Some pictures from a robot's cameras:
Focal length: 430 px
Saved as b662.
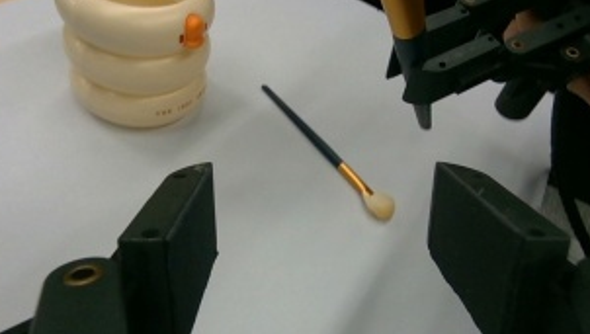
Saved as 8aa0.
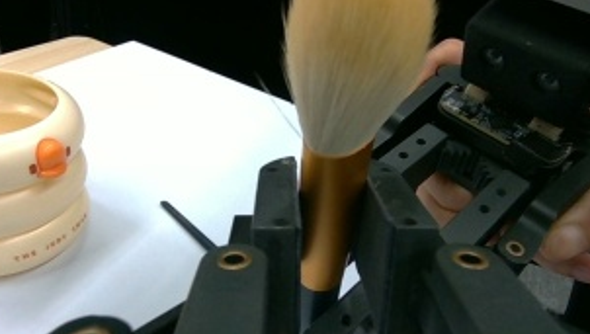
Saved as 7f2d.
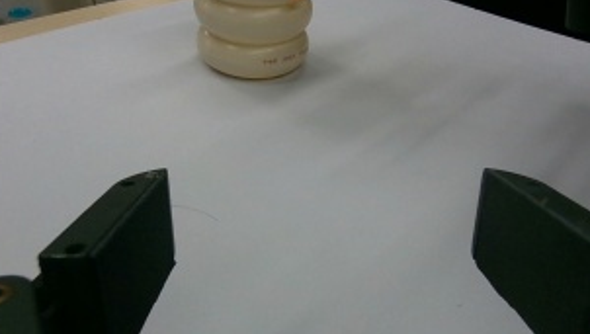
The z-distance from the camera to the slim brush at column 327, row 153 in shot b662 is 0.359 m.
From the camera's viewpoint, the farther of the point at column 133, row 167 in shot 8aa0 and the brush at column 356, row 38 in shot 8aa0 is the point at column 133, row 167 in shot 8aa0.
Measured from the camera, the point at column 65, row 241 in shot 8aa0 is 0.268 m away.
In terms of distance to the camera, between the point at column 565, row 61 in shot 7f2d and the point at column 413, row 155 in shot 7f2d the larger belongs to the point at column 565, row 61 in shot 7f2d.
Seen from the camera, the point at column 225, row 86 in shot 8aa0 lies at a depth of 0.525 m.
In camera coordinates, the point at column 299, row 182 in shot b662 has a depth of 0.331 m.
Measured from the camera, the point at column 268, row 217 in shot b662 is 0.300 m away.
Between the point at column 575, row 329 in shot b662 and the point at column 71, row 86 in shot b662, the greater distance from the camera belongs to the point at column 71, row 86 in shot b662.
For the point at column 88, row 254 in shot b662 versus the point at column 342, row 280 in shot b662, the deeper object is the point at column 342, row 280 in shot b662.
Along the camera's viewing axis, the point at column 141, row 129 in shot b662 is 0.306 m out.
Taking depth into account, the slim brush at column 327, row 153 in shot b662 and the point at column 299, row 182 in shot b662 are 0.044 m apart.
